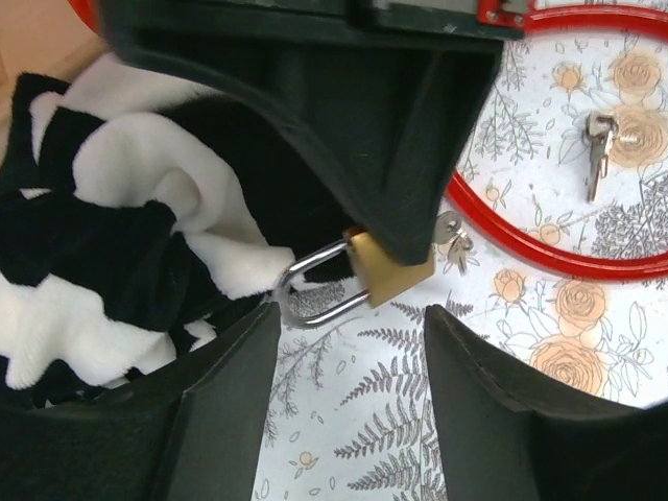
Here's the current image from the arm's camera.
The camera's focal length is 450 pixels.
Where along the depth axis is the point at 200,376, counting from the camera in m?

0.088

As seen in the photo, which lies farther from the camera: the black-and-white cloth at 71,313 or the key at 449,238?

key

closer one? the point at 18,469 / the point at 275,153

point at 18,469

Which is the closer of the two, the point at 312,262 or the point at 593,146?

point at 312,262

Q: distance between the black-and-white cloth at 71,313 and the key at 449,238 in m?

0.209

How far is the point at 3,261 from where the picture was taken in m?

0.232

does the point at 117,321 exceed 0.3 m in distance from the camera

No.

